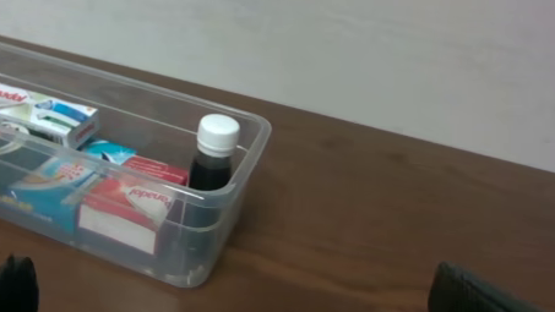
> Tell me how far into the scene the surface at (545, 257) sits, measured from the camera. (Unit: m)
0.424 m
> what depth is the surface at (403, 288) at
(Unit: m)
0.347 m
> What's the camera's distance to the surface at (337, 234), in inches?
15.2 in
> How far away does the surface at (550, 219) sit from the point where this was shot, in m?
0.488 m
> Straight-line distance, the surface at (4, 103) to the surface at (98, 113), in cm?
8.5 cm
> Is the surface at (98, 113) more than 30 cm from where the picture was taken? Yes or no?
Yes
